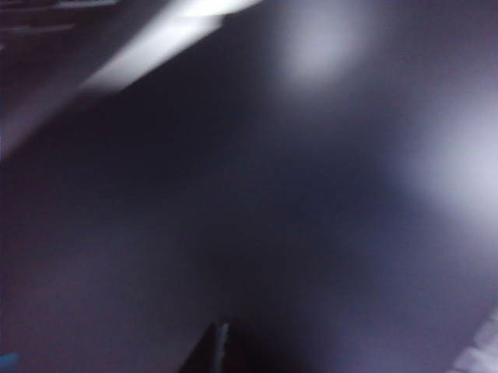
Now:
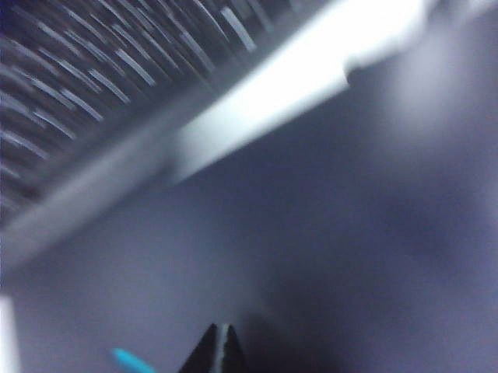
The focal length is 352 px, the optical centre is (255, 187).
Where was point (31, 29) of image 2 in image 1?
out of view
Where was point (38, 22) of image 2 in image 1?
out of view
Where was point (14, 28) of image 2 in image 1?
out of view
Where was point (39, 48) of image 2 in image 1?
out of view
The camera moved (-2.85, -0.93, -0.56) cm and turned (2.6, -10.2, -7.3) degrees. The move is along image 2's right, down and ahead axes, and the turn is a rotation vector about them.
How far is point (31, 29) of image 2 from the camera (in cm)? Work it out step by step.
Same point in image 1: out of view, so can't triangulate
Depth ≈ 21.4 cm
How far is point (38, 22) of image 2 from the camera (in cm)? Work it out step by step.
Same point in image 1: out of view, so can't triangulate
Depth ≈ 21.5 cm
